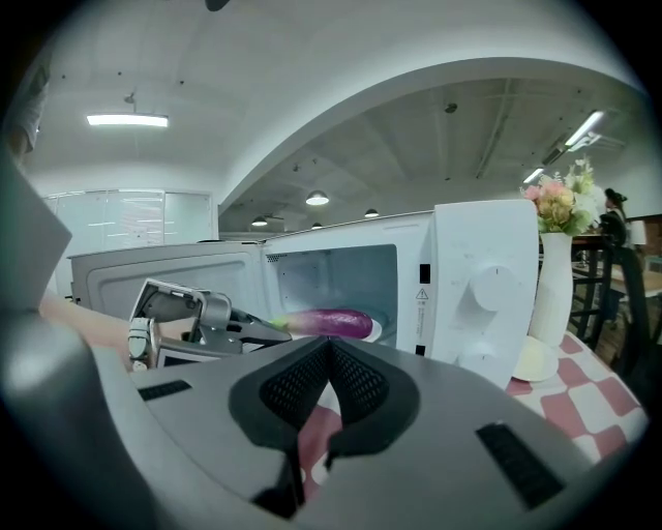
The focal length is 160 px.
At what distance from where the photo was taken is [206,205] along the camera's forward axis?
2.502 meters

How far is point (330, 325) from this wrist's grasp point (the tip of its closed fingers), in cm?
8.8

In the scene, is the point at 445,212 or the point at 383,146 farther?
the point at 383,146

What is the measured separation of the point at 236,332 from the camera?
0.138m

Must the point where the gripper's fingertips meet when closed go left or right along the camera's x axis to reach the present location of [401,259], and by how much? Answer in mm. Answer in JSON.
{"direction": "right", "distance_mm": 89}

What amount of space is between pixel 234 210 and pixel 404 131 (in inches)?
204.83

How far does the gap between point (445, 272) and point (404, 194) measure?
17.541 ft

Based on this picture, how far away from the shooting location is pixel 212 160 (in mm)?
2359

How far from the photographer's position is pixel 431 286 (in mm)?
155

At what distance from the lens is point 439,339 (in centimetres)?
12.6

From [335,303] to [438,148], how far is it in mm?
4064

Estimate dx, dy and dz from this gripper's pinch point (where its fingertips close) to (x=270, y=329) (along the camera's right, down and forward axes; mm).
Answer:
(-70, 29, 72)

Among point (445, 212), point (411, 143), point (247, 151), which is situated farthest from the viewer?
point (411, 143)

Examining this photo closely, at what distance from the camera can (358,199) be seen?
5194 mm

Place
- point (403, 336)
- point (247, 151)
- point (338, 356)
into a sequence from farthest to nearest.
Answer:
point (247, 151), point (403, 336), point (338, 356)

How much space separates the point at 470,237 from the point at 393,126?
3410mm

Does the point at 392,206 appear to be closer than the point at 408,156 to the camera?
No

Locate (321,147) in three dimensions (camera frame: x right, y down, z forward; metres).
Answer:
(-0.223, -2.446, 2.811)

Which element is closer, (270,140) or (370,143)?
(270,140)

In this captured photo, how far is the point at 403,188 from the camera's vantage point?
14.600ft

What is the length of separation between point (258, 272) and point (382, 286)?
0.343 m

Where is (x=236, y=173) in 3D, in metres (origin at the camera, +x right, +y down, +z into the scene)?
(-1.537, -1.464, 2.068)

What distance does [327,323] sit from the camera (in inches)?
7.60

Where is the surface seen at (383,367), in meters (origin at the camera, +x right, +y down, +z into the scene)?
(0.025, 0.051, 0.066)

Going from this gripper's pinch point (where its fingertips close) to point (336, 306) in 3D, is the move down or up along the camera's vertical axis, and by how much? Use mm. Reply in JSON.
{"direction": "down", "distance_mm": 92}

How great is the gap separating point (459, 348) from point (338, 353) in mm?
122

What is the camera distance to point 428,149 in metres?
2.652
